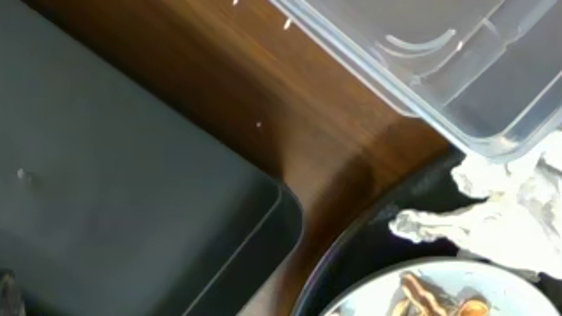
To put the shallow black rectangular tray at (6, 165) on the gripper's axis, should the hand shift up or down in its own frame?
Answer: down
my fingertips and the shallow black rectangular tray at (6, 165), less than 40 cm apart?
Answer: yes
